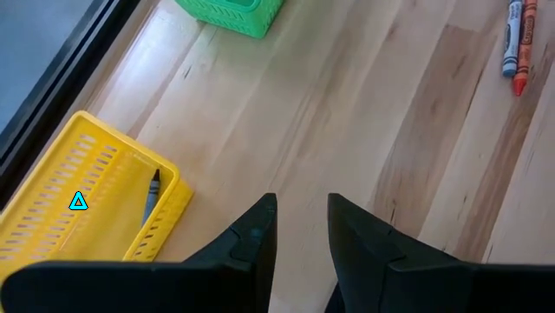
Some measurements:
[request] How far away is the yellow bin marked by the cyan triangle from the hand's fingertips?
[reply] approximately 242 mm
